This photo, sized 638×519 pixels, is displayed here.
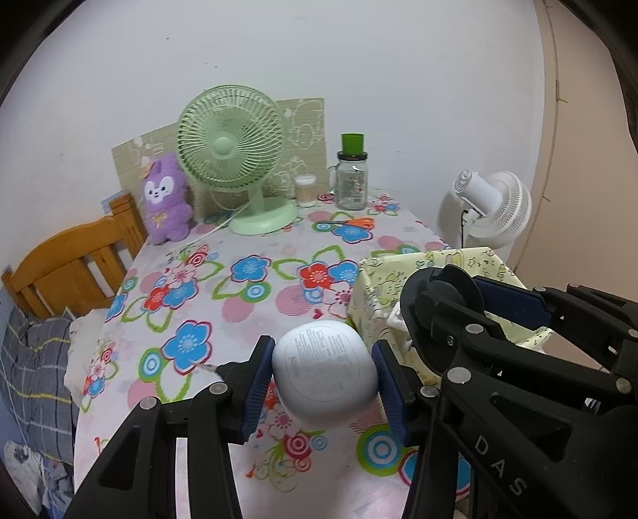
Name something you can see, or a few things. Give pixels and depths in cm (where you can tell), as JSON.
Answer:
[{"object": "wooden chair", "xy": [72, 260]}, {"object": "lidded glass jar", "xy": [353, 180]}, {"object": "green desk fan", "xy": [235, 160], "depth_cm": 37.6}, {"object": "purple plush toy", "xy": [166, 200], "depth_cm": 47.5}, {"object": "white rounded case", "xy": [325, 367], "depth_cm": 9.7}, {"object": "key", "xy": [205, 366], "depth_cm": 27.7}]

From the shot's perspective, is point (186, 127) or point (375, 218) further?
point (375, 218)

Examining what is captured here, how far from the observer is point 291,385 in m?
0.093

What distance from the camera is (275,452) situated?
0.650ft

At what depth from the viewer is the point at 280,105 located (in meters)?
0.498

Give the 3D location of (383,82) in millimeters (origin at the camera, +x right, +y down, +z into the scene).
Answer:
(172, -545, 502)

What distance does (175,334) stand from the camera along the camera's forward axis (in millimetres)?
315

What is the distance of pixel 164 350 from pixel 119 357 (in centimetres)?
9.7

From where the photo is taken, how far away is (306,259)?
0.438 meters

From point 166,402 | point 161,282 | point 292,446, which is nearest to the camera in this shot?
point 292,446

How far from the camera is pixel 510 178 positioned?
0.575m

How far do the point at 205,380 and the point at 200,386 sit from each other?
1.0cm

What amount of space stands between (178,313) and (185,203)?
31.7cm

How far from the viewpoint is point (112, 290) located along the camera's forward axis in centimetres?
62.4

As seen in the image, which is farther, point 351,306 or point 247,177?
point 247,177

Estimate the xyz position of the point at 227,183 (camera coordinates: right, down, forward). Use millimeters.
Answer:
(-179, -182, 418)

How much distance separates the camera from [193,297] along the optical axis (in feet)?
1.234

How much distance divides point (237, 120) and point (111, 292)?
74.6 cm
